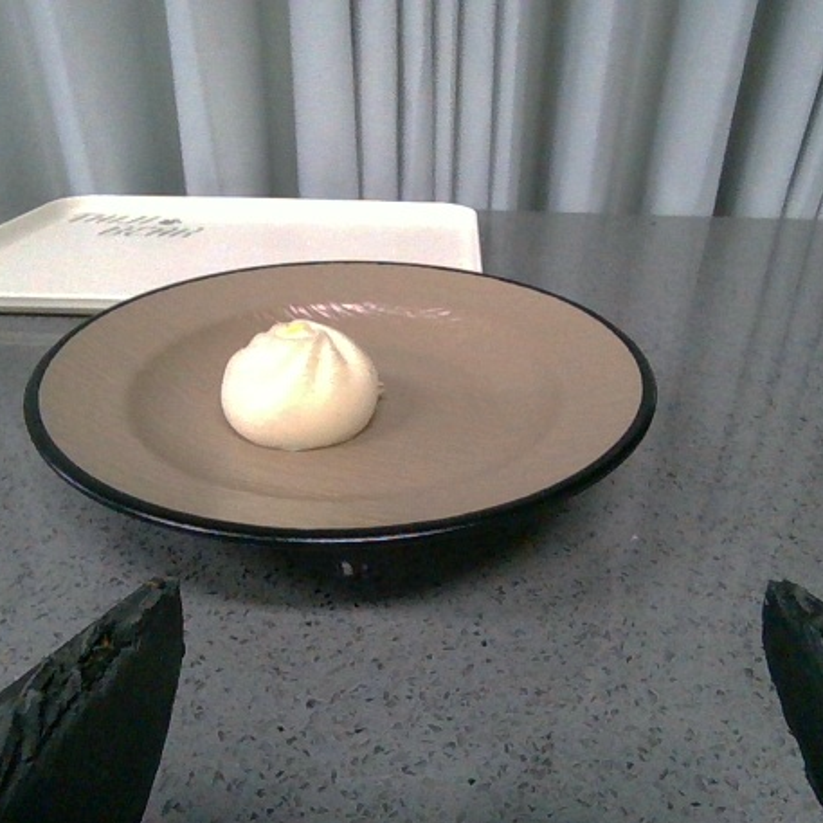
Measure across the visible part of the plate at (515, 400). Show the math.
True size ≈ 20.9 cm
Opposite edges: (26, 402), (654, 402)
Apparent size = 654 − 26 = 628 px
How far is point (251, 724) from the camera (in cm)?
18.5
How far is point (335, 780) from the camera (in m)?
0.172
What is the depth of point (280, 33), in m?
0.645
